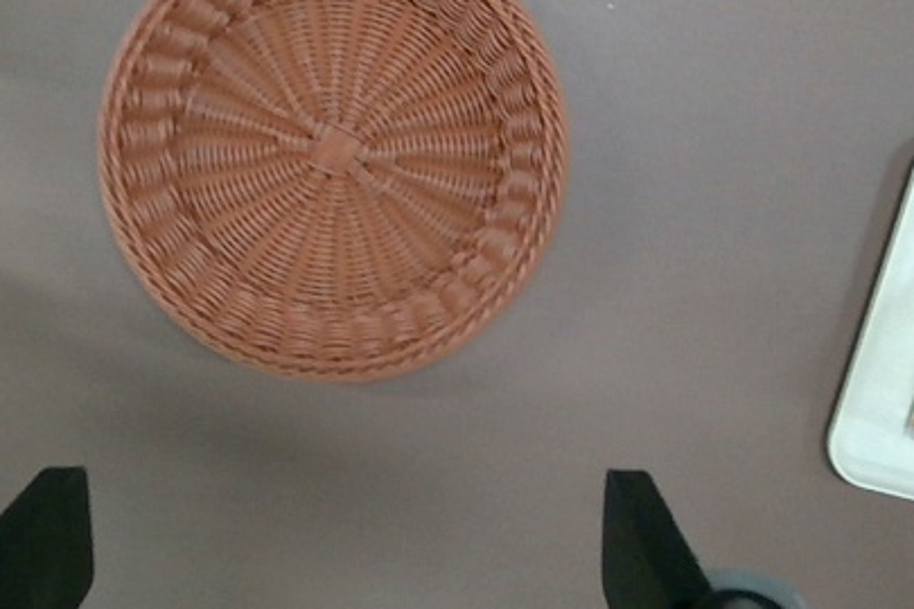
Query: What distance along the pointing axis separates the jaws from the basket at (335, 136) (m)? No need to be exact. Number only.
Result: 0.43
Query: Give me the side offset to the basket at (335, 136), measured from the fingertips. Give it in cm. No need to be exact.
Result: 4 left
